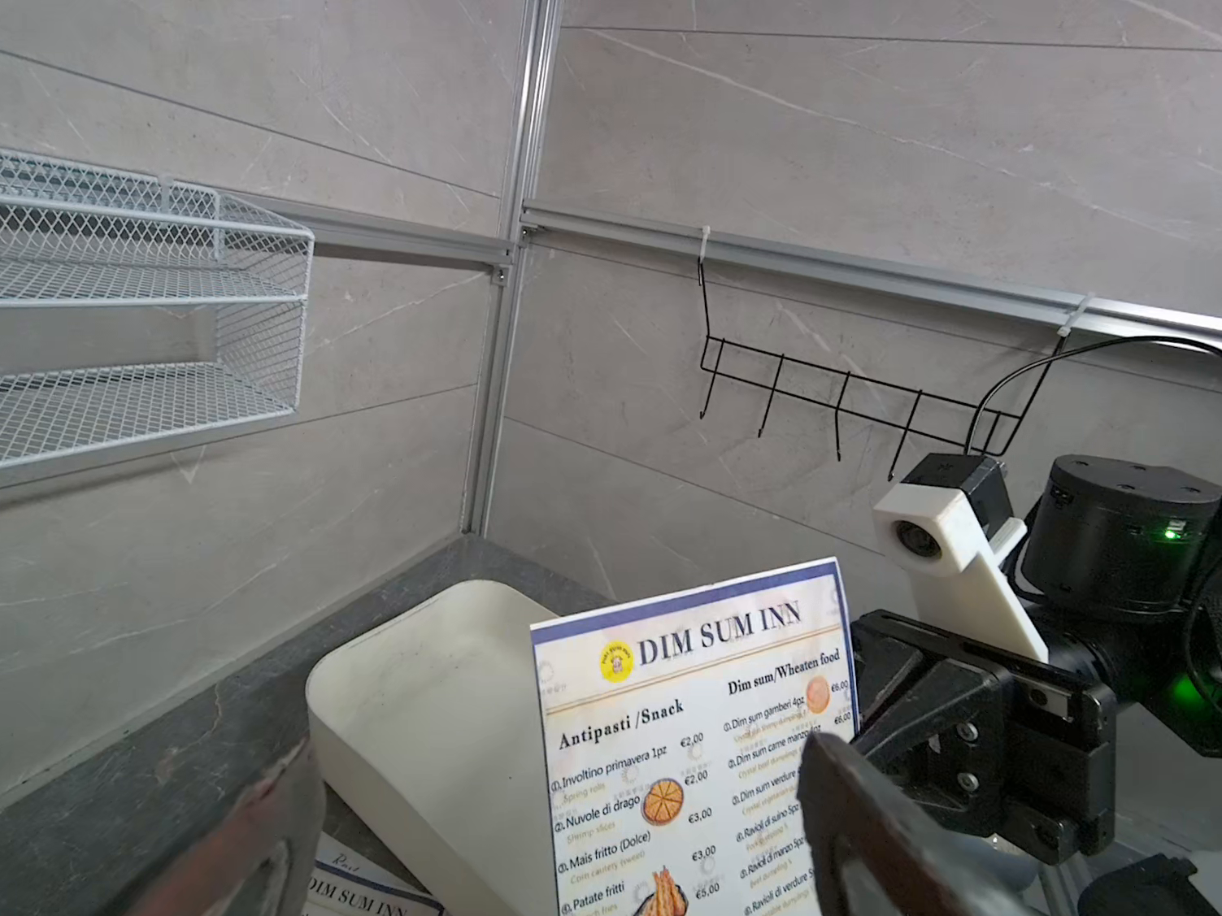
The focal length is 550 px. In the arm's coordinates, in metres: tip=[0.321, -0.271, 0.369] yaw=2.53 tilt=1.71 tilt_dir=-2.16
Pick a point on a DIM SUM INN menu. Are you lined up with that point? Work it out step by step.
DIM SUM INN menu: pixel (687, 685)
Where the gripper would land if lowered straight down: below the image
Gap right in the image ≈ 0.052 m
Gap up in the image ≈ 0.088 m
Image right, in the arm's axes = (cos(yaw), sin(yaw)) = (cos(2.53), sin(2.53)) = (-0.819, 0.574)
Image up, in the arm's axes = (-sin(yaw), cos(yaw)) = (-0.574, -0.819)
Move = gap right · image right + gap up · image up = 0.052 · (-0.819, 0.574) + 0.088 · (-0.574, -0.819) = (-0.093, -0.042) m
Goal = tip + move = (0.321, -0.271) + (-0.093, -0.042) = (0.228, -0.313) m
Distance to move = √((-0.093)² + (-0.042)²) = 0.102 m
Lined up (within 0.02 m)? 0.102 ≥ 0.02, so no
